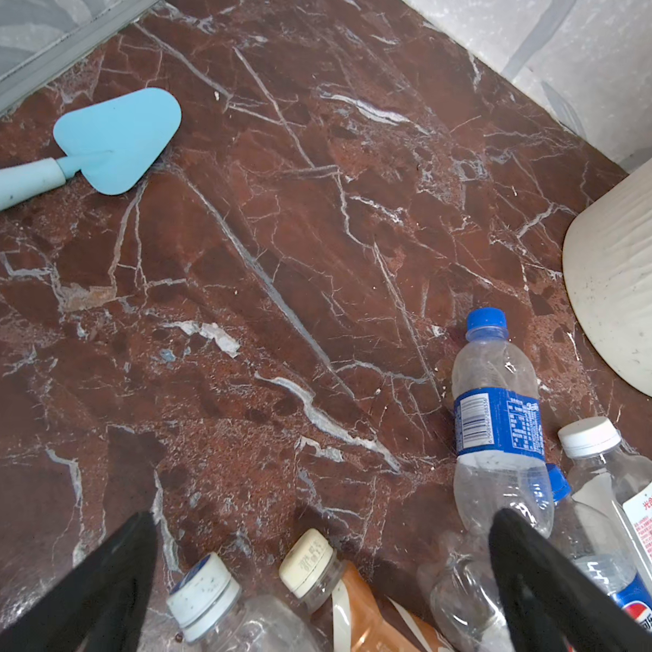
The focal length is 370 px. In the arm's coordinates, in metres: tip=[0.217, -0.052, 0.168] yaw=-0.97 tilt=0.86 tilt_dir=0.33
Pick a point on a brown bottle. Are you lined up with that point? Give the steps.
Brown bottle: pixel (368, 614)
Spot straight below the gripper: (245, 496)
Offset right in the picture ≈ 0.067 m
Offset up in the picture ≈ -0.057 m
Picture right, in the arm's axes = (cos(yaw), sin(yaw)) = (cos(-0.97), sin(-0.97)) = (0.565, -0.825)
Picture up, in the arm's axes = (-sin(yaw), cos(yaw)) = (0.825, 0.565)
Move = offset right * picture right + offset up * picture up = 0.067 * (0.565, -0.825) + (-0.057) * (0.825, 0.565) = (-0.009, -0.087) m
Target = tip + move = (0.217, -0.052) + (-0.009, -0.087) = (0.208, -0.139) m
Distance to move = sqrt((-0.009)^2 + (-0.087)^2) = 0.087 m
Lined up (within 0.02 m)? 0.087 >= 0.02, so no
